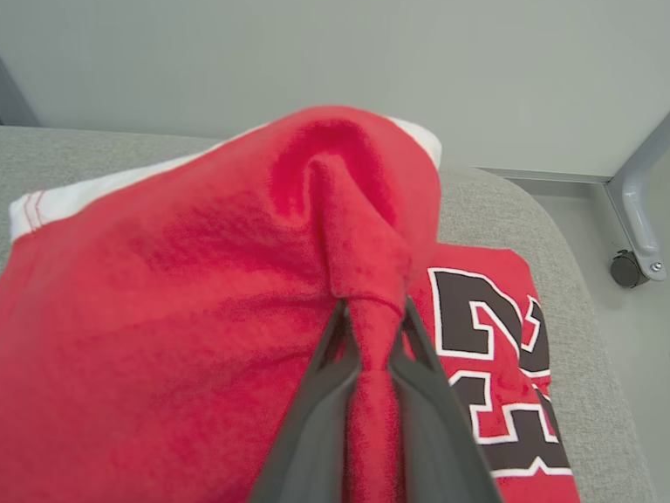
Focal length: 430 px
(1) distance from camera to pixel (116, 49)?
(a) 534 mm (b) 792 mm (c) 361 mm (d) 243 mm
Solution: (a)
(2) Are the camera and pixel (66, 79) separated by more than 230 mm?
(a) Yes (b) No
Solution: (a)
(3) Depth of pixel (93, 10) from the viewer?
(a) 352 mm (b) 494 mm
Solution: (b)
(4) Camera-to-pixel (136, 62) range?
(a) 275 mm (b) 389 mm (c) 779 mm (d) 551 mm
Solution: (d)
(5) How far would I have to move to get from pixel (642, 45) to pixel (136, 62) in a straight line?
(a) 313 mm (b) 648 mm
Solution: (b)
